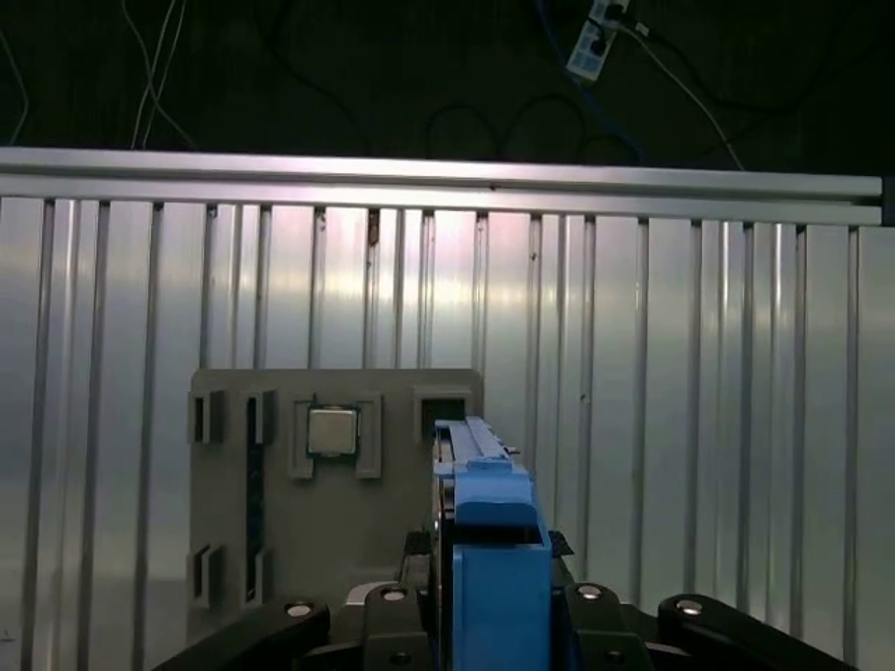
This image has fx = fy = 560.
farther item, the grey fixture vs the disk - The grey fixture.
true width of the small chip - 0.034 m.
